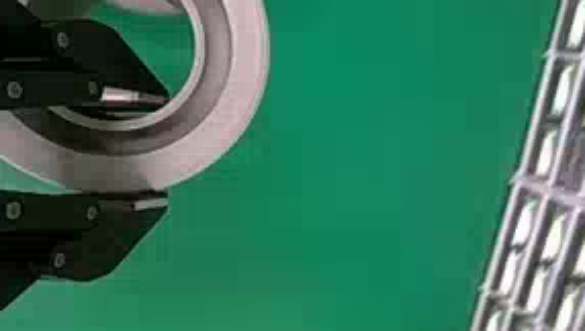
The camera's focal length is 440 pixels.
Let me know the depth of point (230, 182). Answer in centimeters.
Depth: 38.4 centimeters.
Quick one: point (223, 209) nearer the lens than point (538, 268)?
Yes.
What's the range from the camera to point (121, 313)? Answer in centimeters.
37.6 centimeters from the camera.
